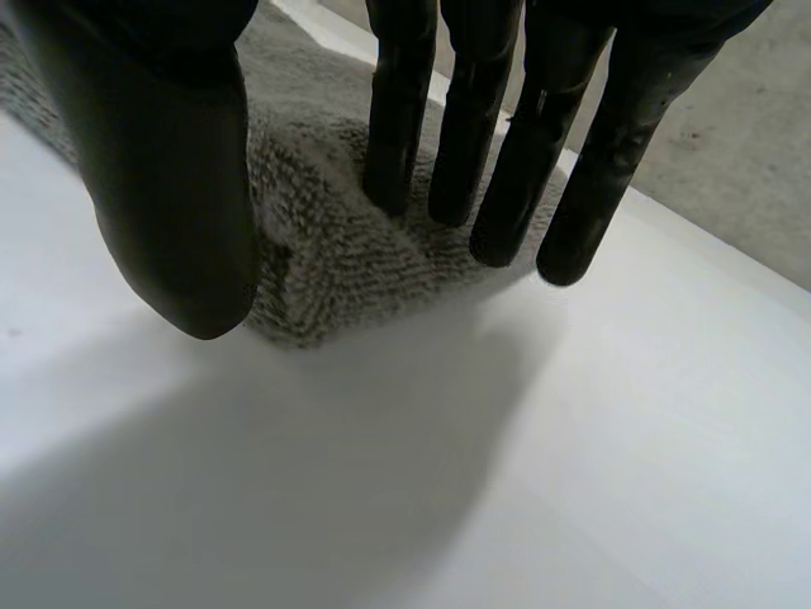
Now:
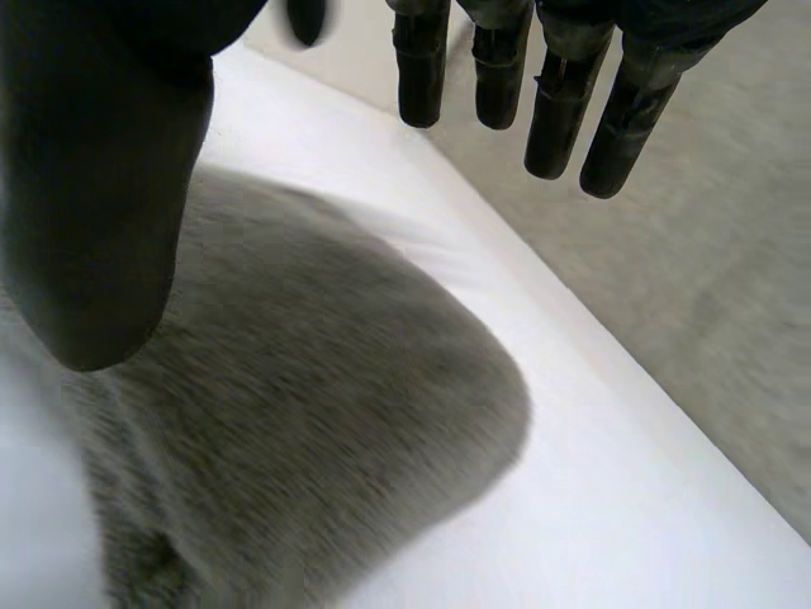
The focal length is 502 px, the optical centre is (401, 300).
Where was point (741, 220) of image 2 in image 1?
out of view
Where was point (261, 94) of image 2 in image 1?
out of view
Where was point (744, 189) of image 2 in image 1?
out of view
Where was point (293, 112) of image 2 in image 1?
out of view
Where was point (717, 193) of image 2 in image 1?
out of view
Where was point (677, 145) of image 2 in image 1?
out of view
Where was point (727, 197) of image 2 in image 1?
out of view
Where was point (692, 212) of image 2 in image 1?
out of view
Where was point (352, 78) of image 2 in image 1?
out of view
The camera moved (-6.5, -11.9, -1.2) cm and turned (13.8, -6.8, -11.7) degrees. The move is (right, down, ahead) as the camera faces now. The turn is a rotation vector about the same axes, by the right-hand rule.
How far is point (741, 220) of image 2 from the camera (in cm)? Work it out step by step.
Match in image 1: out of view, so can't triangulate
Depth ≈ 58.6 cm
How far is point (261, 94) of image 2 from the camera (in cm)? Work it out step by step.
Match in image 1: out of view, so can't triangulate
Depth ≈ 54.7 cm
